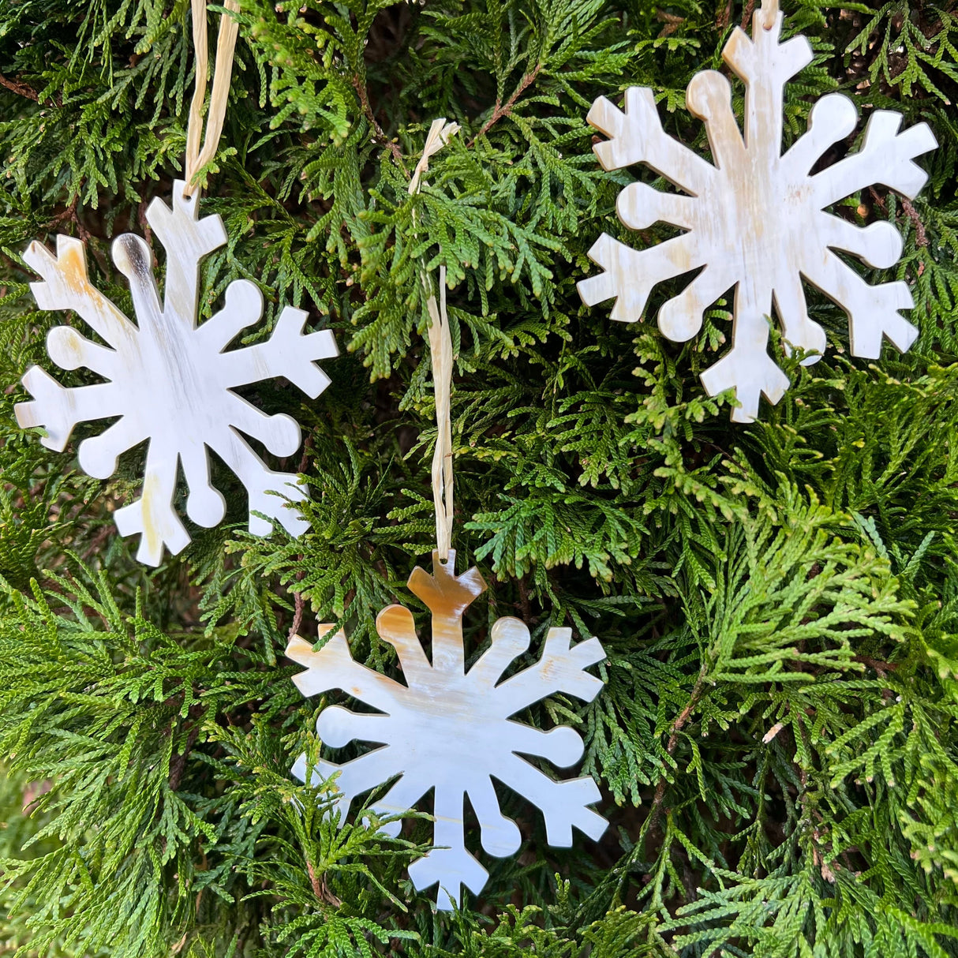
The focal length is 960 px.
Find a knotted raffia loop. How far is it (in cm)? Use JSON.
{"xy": [439, 362], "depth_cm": 23.6}
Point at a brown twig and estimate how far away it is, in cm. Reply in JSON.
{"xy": [671, 748], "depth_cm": 25.1}
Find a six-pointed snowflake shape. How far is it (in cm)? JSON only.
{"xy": [171, 379], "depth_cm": 25.5}
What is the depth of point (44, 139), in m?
0.28
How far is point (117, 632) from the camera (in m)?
0.27
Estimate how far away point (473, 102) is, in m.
0.29
